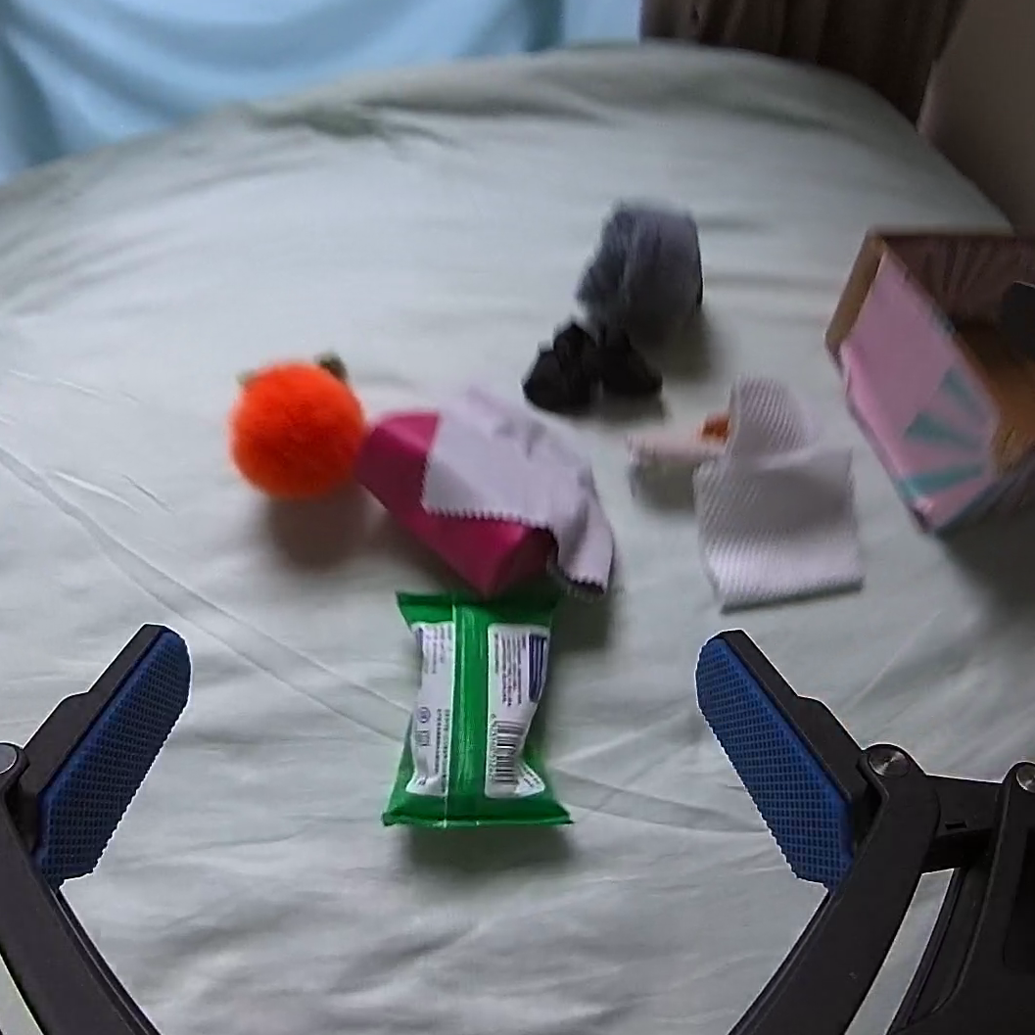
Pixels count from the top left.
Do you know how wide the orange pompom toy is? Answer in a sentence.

I'd put it at 2.7 inches.

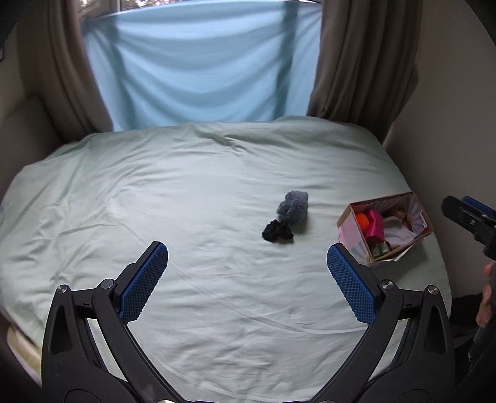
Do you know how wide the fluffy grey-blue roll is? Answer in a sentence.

I'd put it at 3.0 inches.

